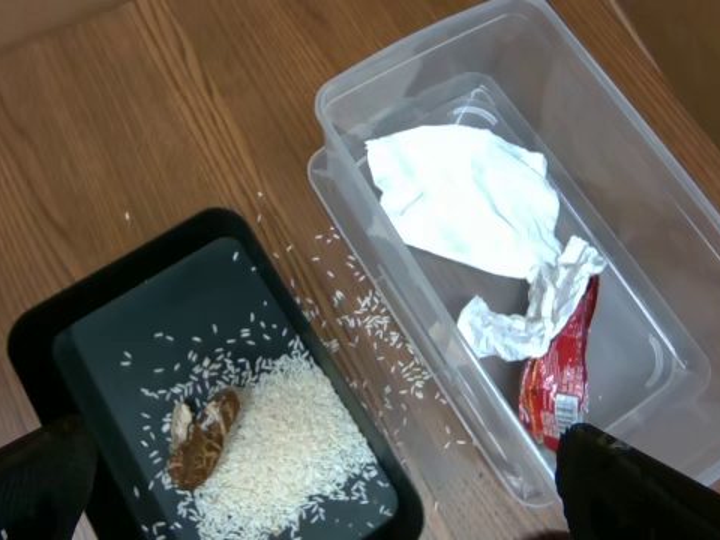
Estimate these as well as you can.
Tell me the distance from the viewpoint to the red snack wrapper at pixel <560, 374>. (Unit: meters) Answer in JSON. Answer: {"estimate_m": 0.370}
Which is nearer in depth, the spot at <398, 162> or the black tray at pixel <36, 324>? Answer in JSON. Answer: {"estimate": "black tray at pixel <36, 324>"}
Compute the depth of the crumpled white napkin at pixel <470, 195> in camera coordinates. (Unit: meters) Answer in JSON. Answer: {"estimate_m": 0.398}
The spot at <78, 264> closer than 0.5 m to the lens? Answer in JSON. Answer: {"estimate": true}
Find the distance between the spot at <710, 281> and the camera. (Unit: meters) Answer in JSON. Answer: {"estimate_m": 0.361}
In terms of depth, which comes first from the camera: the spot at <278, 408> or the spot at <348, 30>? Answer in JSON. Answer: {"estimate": "spot at <278, 408>"}
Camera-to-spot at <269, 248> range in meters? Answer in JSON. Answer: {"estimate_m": 0.395}
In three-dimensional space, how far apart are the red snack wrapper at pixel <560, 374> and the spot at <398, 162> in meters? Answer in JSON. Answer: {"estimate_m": 0.206}
